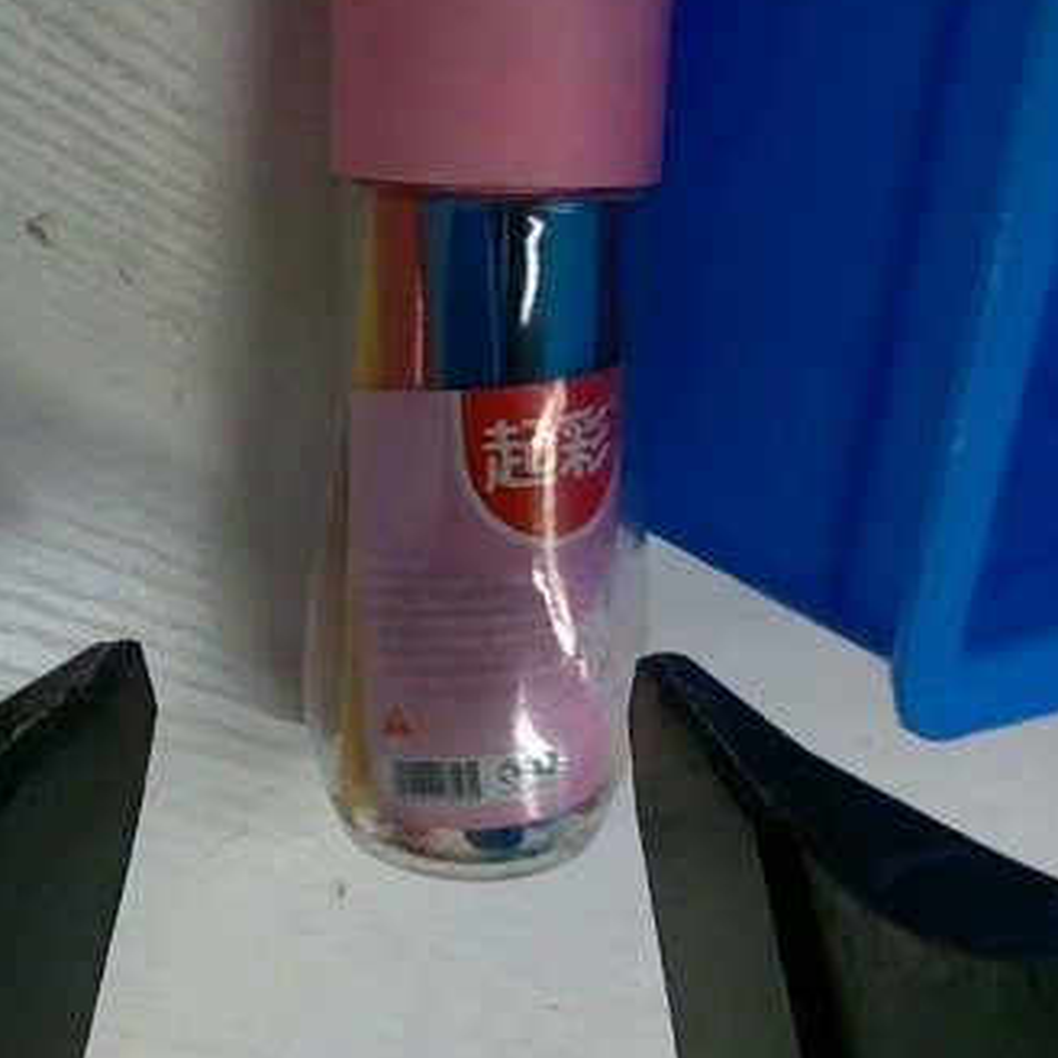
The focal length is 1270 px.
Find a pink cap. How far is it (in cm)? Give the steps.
Location: (501, 53)
Endpoints: (337, 6), (669, 6)
Apparent span = 669 - 337 = 332 px
Physical span ≈ 3.9 cm
Depth = focal length * physical span / apparent span = 1270 * 3.9 / 332 = 14.9 cm
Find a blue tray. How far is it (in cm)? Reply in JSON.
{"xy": [953, 379], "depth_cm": 12.9}
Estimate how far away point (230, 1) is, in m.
0.16
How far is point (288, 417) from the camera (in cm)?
18.7
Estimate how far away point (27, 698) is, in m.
0.13
